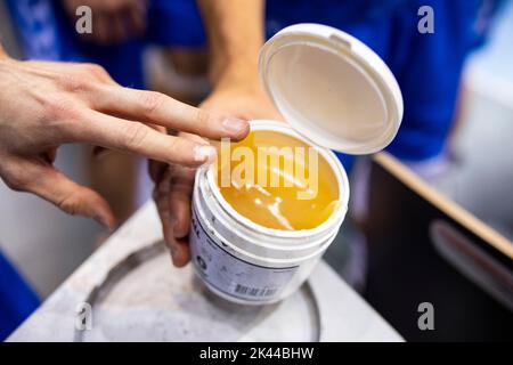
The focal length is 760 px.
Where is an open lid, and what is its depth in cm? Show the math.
Location: (332, 88)
Edges: (269, 40), (395, 136)
Apparent span = √((395 - 269)² + (136 - 40)²) = 158 px
Actual span ≈ 9.8 cm
Depth = focal length × actual span / apparent span = 760 × 9.8 / 158 = 47.1 cm
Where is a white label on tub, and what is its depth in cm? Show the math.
Location: (234, 269)
Edges: (190, 244), (279, 293)
Apparent span = √((279 - 190)² + (293 - 244)²) = 102 px
Actual span ≈ 6.3 cm
Depth = focal length × actual span / apparent span = 760 × 6.3 / 102 = 46.9 cm
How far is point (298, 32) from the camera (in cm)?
44.2
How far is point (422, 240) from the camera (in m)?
0.598
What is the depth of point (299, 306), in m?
0.553
